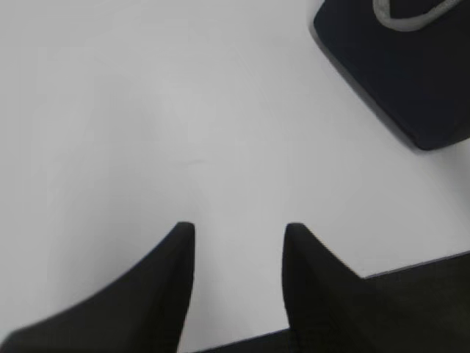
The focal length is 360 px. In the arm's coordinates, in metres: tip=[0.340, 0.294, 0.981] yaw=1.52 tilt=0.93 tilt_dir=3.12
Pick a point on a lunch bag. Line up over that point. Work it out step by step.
Lunch bag: at (411, 66)
Where the gripper would land: (248, 347)
Gap right in the picture ≈ 0.179 m
Gap up in the picture ≈ 0.268 m
Picture right, in the arm's axes = (cos(yaw), sin(yaw)) = (cos(1.52), sin(1.52)) = (0.051, 0.999)
Picture up, in the arm's axes = (-sin(yaw), cos(yaw)) = (-0.999, 0.051)
Move = gap right × picture right + gap up × picture up = 0.179 × (0.051, 0.999) + 0.268 × (-0.999, 0.051) = (-0.259, 0.192) m
Target = tip + move = (0.340, 0.294) + (-0.259, 0.192) = (0.081, 0.486) m
Distance to move = √((-0.259)² + 0.192²) = 0.322 m
Lined up before moving (within 0.02 m)? 0.322 ≥ 0.02, so no
